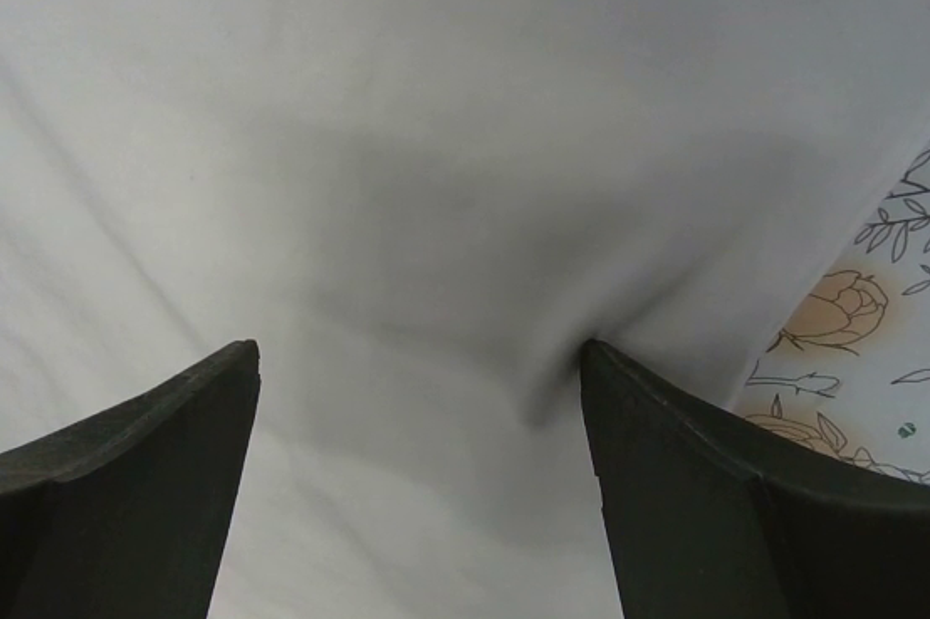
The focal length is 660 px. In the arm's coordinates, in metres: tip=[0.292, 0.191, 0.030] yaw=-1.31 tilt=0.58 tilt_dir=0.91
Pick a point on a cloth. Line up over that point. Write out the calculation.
Cloth: at (417, 128)
Spot straight below the gripper: (442, 326)
Error right in the picture ≈ -0.006 m
Error up in the picture ≈ 0.049 m
Picture right, in the arm's axes = (cos(yaw), sin(yaw)) = (cos(-1.31), sin(-1.31)) = (0.258, -0.966)
Picture up, in the arm's axes = (-sin(yaw), cos(yaw)) = (0.966, 0.258)
Move = error right * picture right + error up * picture up = -0.006 * (0.258, -0.966) + 0.049 * (0.966, 0.258) = (0.046, 0.018) m
Goal = tip + move = (0.292, 0.191) + (0.046, 0.018) = (0.338, 0.209) m
Length of the move = sqrt(0.046^2 + 0.018^2) = 0.049 m
Lined up already (within 0.02 m)? 0.049 >= 0.02, so no
